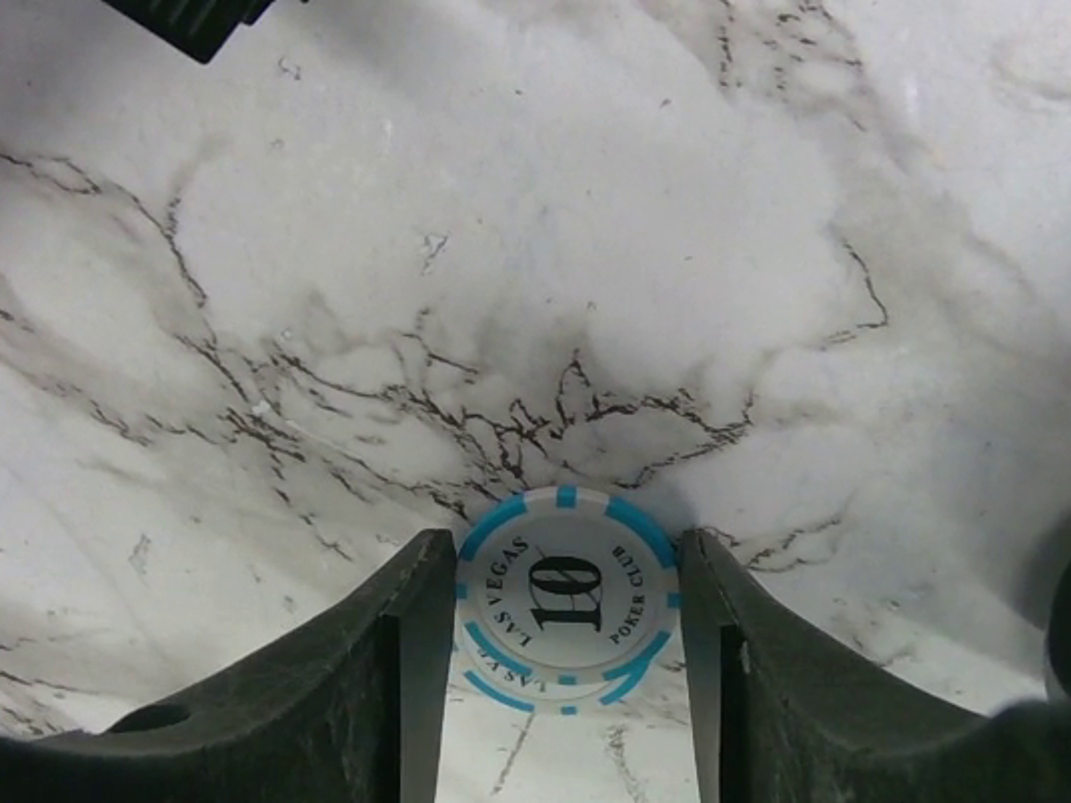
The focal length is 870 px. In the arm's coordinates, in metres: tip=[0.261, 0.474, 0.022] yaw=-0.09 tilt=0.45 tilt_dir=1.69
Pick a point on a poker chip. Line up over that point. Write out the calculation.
Poker chip: pixel (567, 597)
Where the gripper would land: (575, 537)
Gap right in the picture ≈ -0.002 m
Gap up in the picture ≈ -0.013 m
Picture right, in the arm's axes = (cos(yaw), sin(yaw)) = (cos(-0.09), sin(-0.09)) = (0.996, -0.090)
Picture up, in the arm's axes = (-sin(yaw), cos(yaw)) = (0.090, 0.996)
Move = gap right · picture right + gap up · picture up = -0.002 · (0.996, -0.090) + (-0.013) · (0.090, 0.996) = (-0.003, -0.013) m
Goal = tip + move = (0.261, 0.474) + (-0.003, -0.013) = (0.258, 0.461) m
Distance to move = √((-0.003)² + (-0.013)²) = 0.013 m
Lined up already (within 0.02 m)? 0.013 < 0.02, so yes
